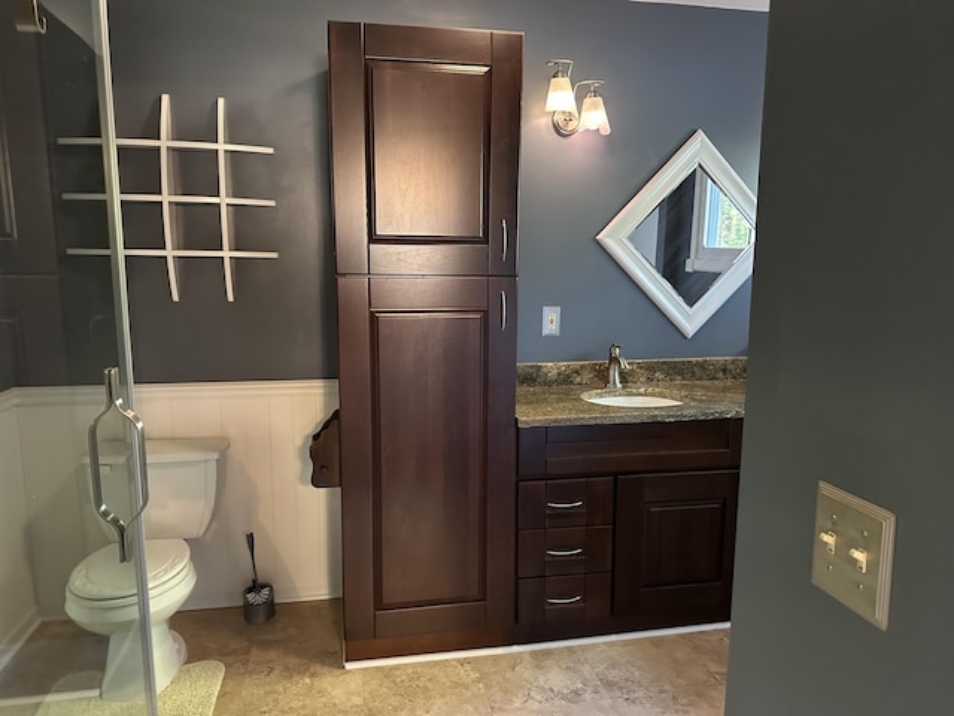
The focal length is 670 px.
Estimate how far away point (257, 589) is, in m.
2.736
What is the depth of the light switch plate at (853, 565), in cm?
70.3
